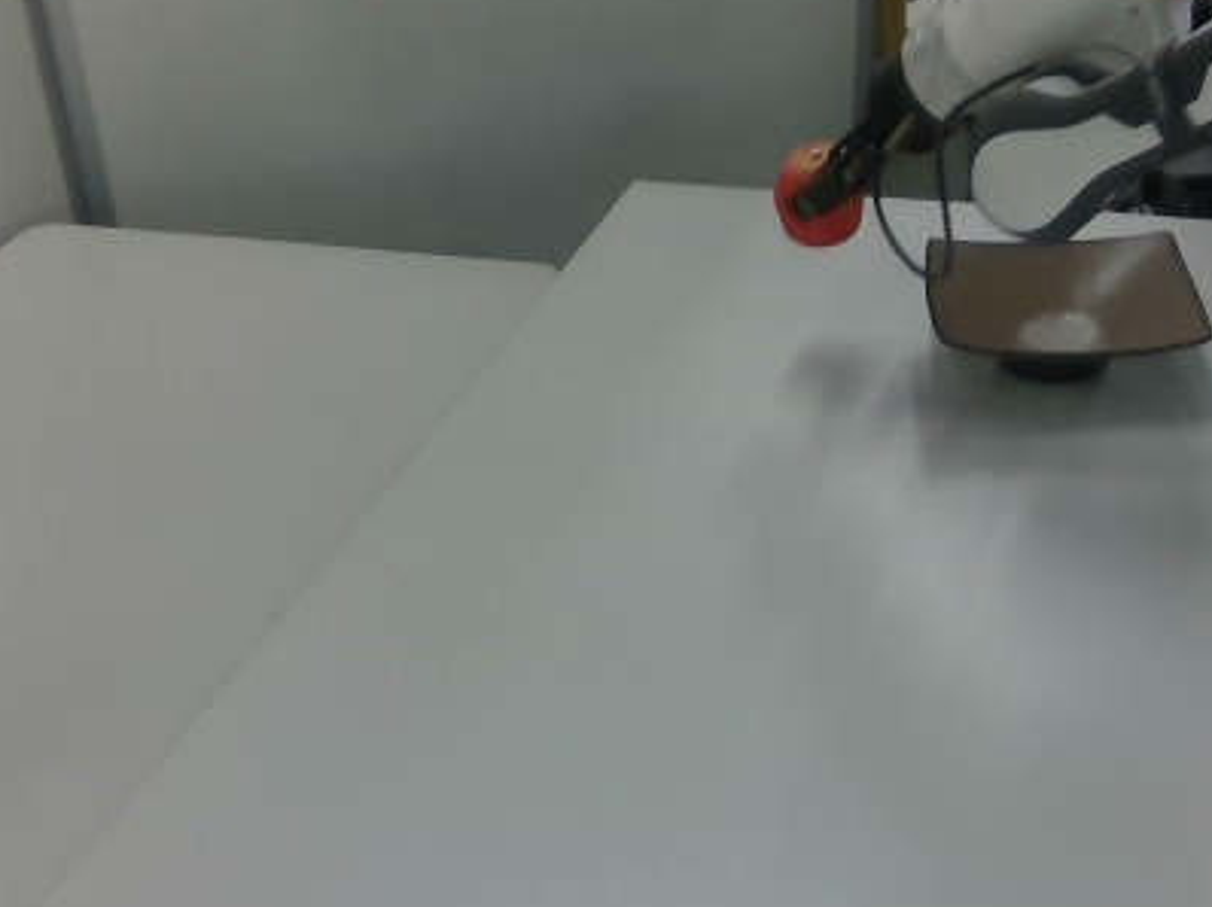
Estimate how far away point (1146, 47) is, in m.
1.20
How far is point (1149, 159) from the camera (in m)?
1.14
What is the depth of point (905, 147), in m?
1.37
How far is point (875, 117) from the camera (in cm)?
136.3
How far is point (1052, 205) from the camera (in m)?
1.19
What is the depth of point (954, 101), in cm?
129.9
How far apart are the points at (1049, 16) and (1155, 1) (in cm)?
6.7
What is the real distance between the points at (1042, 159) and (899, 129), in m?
0.20
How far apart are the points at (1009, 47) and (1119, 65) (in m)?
0.07
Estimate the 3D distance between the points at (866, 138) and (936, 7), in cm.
11.1
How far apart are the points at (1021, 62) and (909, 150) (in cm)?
13.6
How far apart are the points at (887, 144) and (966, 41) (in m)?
0.12
